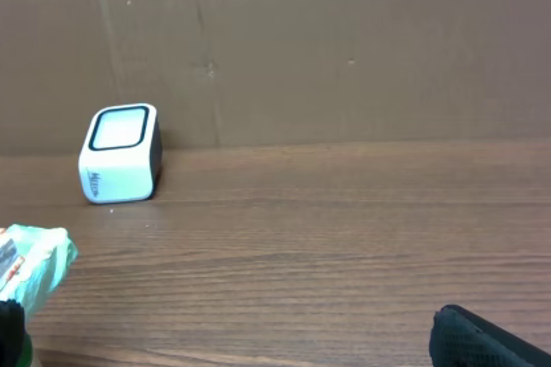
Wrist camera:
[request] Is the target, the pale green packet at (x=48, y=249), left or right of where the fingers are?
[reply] Left.
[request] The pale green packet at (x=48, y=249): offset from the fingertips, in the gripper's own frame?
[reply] Left: 11.0 cm, down: 8.3 cm, forward: 14.4 cm.
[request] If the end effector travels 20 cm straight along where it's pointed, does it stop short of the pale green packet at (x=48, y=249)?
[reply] No.
